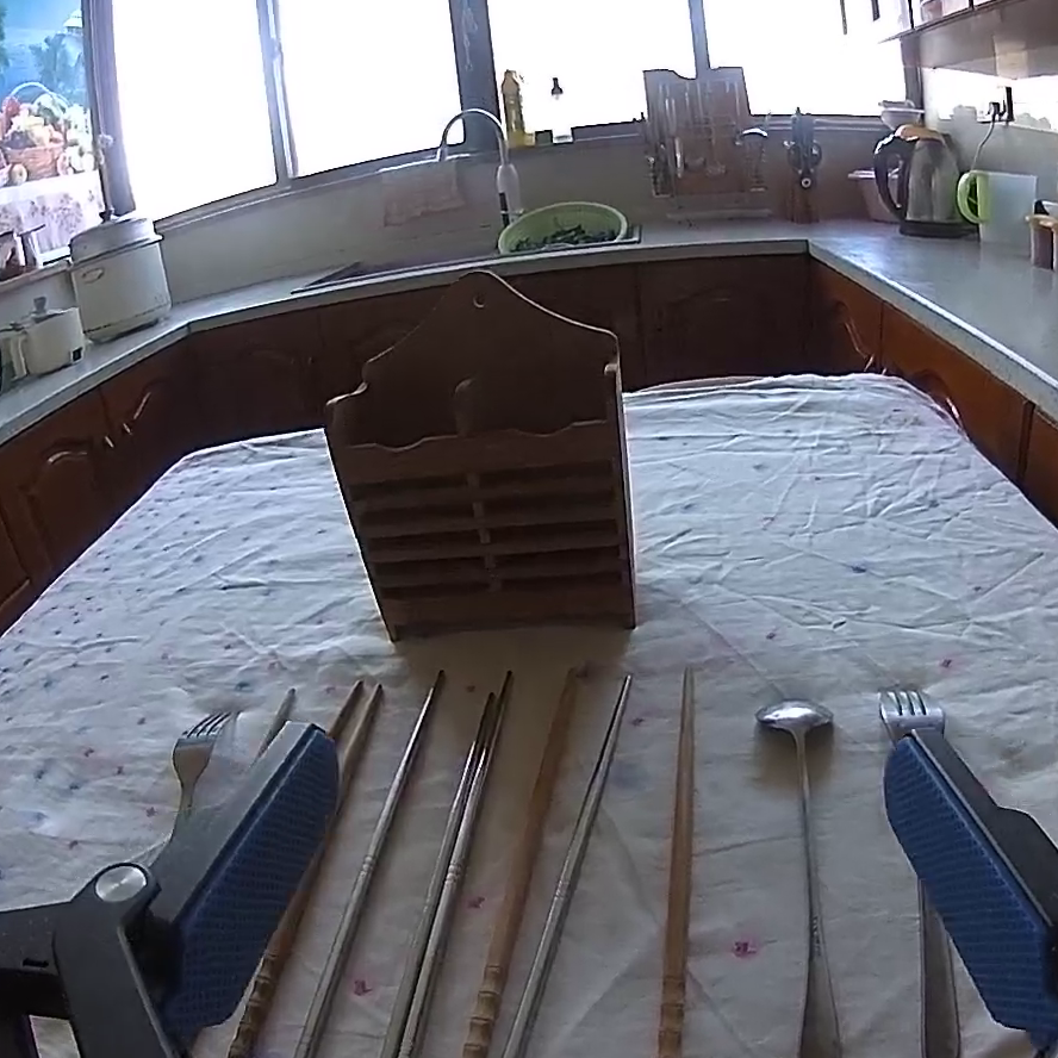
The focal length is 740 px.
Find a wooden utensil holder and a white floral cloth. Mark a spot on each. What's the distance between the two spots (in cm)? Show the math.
Wooden utensil holder: pixel (486, 495), depth ~ 36.2 cm
White floral cloth: pixel (831, 543), depth ~ 44.6 cm
Offset in the image plane ~ 20.2 cm
Depth offset = 44.6 - 36.2 = 8.4 cm
Distance = sqrt(offset in the image plane**2 + depth offset**2) = sqrt(20.2**2 + 8.4**2) = 21.9 cm
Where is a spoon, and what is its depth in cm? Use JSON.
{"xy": [807, 877], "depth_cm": 24.2}
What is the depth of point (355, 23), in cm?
181.7
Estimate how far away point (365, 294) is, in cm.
148.6
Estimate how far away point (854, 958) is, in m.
0.209
